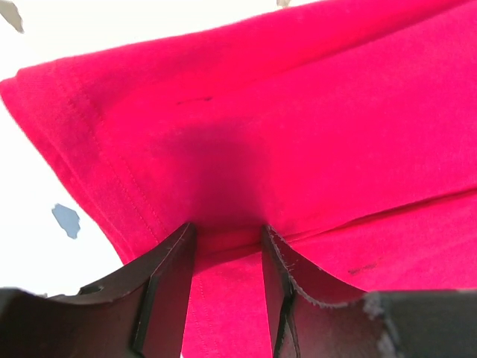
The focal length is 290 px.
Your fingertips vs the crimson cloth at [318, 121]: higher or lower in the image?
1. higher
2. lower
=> 2
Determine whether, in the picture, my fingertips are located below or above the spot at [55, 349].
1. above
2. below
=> 1
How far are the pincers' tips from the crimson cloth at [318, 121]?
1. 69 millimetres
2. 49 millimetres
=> 1
